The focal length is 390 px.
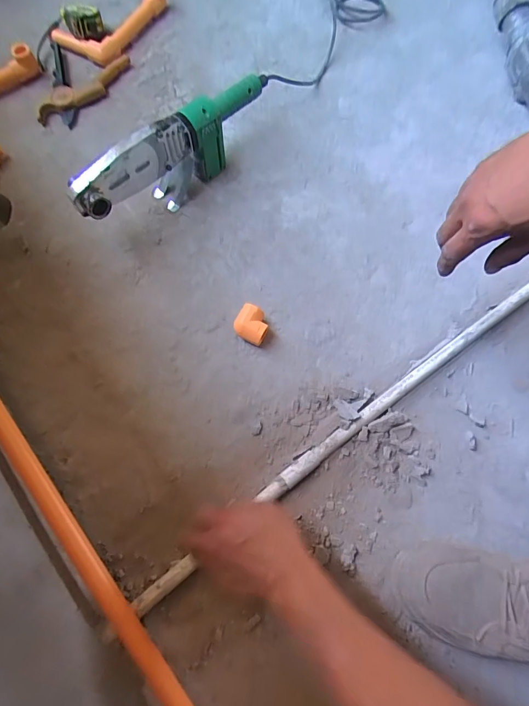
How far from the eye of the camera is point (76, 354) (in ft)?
1.99

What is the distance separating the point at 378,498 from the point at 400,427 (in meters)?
0.10

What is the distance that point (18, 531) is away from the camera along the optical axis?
1.426 ft

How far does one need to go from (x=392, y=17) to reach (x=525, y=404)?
843mm

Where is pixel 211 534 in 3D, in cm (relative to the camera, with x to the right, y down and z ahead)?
(-5.6, 19.3, 41.5)

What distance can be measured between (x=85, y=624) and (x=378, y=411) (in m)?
0.44

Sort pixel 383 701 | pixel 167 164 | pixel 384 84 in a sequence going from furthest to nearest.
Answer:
pixel 384 84 > pixel 167 164 > pixel 383 701

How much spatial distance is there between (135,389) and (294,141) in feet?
1.74

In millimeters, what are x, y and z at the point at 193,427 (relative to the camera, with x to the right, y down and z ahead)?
(-104, 108, 568)

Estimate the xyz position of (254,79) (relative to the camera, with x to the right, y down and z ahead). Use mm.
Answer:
(-16, -441, 628)

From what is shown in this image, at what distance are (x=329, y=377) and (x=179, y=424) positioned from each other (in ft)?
0.76

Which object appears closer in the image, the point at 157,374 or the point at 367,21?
the point at 157,374

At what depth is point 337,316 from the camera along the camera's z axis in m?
0.62

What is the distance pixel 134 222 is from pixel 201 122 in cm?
19.4

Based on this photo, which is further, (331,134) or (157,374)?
(331,134)

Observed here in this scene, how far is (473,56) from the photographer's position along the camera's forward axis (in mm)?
811

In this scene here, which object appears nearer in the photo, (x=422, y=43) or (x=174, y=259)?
(x=174, y=259)

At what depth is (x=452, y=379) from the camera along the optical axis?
1.901 ft

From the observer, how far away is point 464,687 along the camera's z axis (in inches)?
18.50

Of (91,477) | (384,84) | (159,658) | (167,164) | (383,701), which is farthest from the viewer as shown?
(384,84)

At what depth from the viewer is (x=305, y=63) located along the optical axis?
2.611 feet

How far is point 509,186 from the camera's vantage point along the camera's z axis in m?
0.33

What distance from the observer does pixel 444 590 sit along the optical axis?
1.481 feet
